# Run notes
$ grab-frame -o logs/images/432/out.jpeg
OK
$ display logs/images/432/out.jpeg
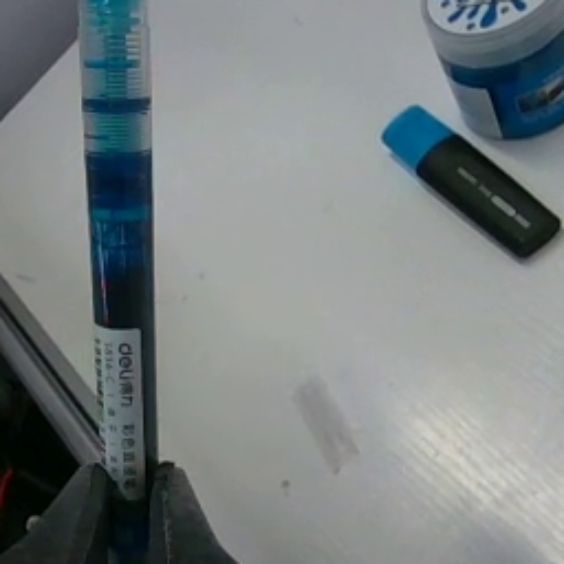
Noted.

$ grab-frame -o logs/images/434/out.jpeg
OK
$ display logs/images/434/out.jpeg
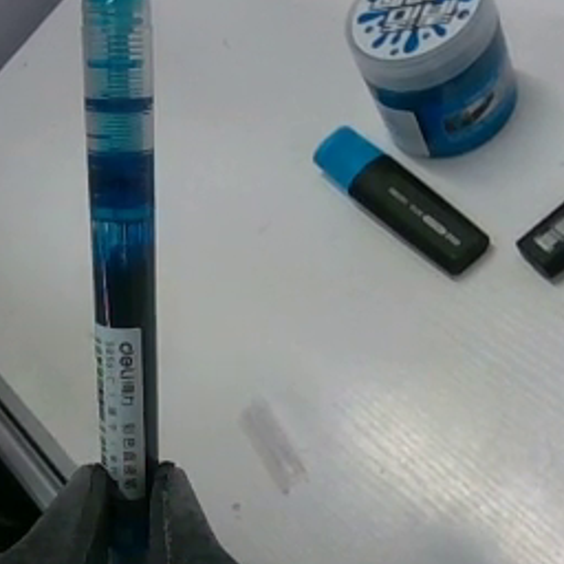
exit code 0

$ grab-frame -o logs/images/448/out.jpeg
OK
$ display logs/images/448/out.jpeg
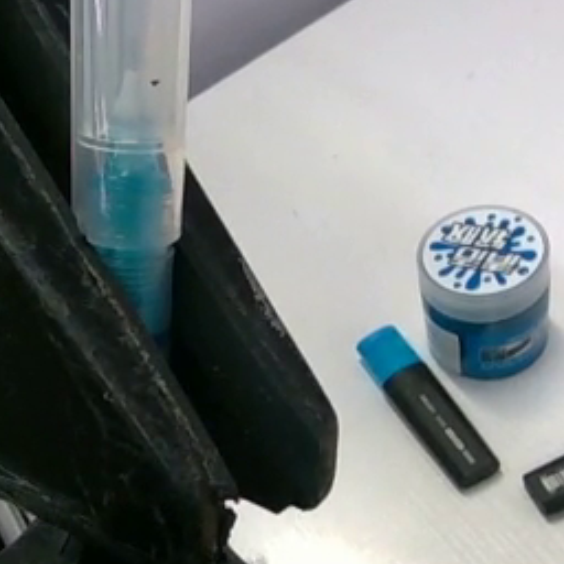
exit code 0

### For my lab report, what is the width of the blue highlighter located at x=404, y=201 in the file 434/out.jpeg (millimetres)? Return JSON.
{"value_mm": 26}

